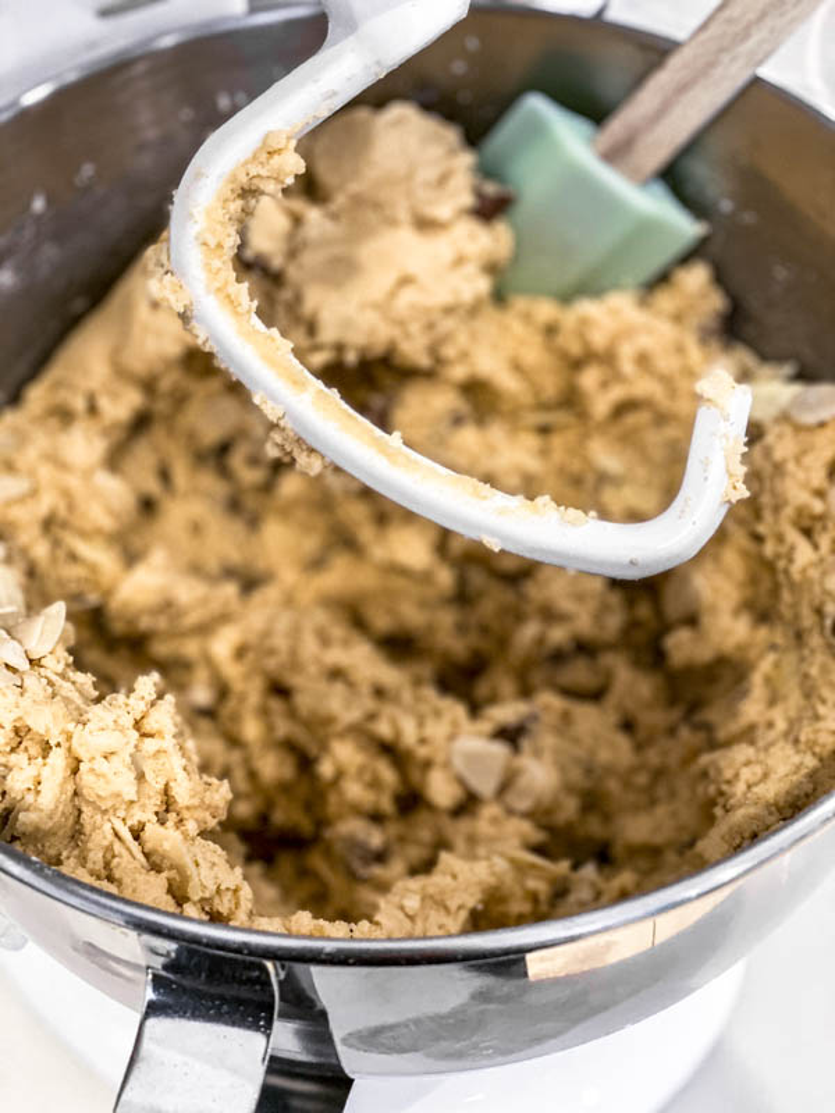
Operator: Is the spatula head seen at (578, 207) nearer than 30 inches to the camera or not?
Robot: yes
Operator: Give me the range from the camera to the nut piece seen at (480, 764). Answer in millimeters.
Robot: 445 millimeters
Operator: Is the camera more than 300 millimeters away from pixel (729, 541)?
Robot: yes
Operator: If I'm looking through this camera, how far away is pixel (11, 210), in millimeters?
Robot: 440 millimeters
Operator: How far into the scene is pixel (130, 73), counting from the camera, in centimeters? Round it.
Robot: 44 centimeters
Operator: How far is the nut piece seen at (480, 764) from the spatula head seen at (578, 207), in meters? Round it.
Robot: 0.15 meters
